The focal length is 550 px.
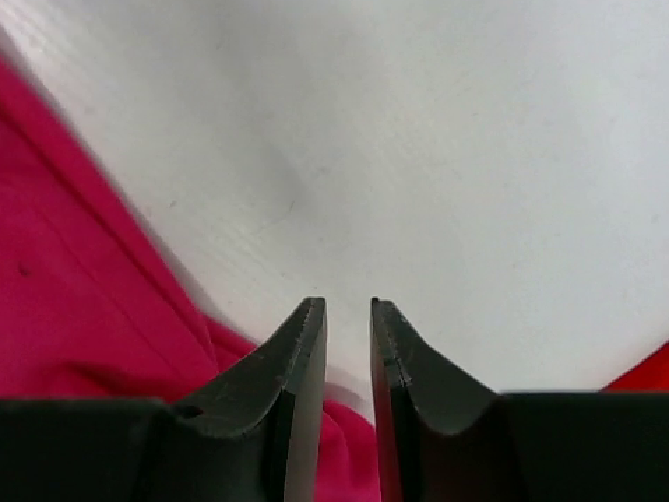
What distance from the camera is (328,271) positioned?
233mm

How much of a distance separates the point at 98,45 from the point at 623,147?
21.7 cm

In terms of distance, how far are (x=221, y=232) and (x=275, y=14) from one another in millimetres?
80

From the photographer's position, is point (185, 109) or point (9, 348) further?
point (9, 348)

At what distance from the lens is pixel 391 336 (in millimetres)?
111

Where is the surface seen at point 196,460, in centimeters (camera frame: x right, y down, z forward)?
(-1.1, 1.6, 4.2)

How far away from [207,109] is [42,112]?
0.048 meters

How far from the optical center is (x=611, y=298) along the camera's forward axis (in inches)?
12.08

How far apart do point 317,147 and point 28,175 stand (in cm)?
9.4

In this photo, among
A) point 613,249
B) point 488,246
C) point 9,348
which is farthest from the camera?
point 613,249

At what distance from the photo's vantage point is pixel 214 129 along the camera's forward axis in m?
0.182

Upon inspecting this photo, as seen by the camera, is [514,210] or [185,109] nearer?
[185,109]

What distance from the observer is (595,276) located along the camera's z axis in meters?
0.290

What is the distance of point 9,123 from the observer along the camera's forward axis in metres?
0.160

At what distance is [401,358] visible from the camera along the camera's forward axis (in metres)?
0.098

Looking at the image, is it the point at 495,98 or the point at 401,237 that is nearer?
the point at 495,98

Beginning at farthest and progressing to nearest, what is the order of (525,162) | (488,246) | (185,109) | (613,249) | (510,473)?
(613,249)
(488,246)
(525,162)
(185,109)
(510,473)

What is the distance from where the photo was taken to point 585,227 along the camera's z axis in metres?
0.266

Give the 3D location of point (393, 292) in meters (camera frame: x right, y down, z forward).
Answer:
(0.027, 0.019, 0.251)

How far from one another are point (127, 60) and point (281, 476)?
0.139m

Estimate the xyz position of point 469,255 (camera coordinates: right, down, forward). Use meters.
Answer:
(0.062, 0.002, 0.252)

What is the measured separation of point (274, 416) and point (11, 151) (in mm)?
137

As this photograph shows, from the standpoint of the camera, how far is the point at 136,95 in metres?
0.168
